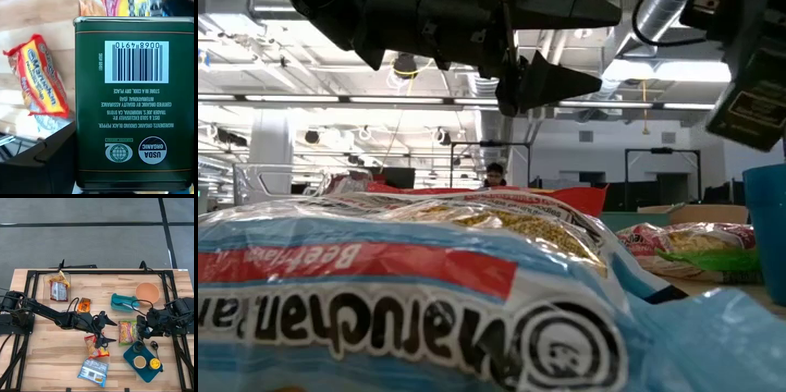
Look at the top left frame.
- which of the spot at <23, 92> and the spot at <153, 33> does the camera see from farther away
= spot at <23, 92>
- What's the z-distance of the dark green rectangular tin at <135, 102> from the camera (millimetres)? Number only.
= 78
- What's farther from the viewpoint: the spot at <165, 28> or the spot at <11, 156>?
= spot at <11, 156>
- Estimate the camera's range to the spot at <36, 135>. I need it in millimetres. Number only.
= 543
- Compute the depth of the spot at <175, 105> in camera coordinates. I need it in millimetres. Number only.
= 77
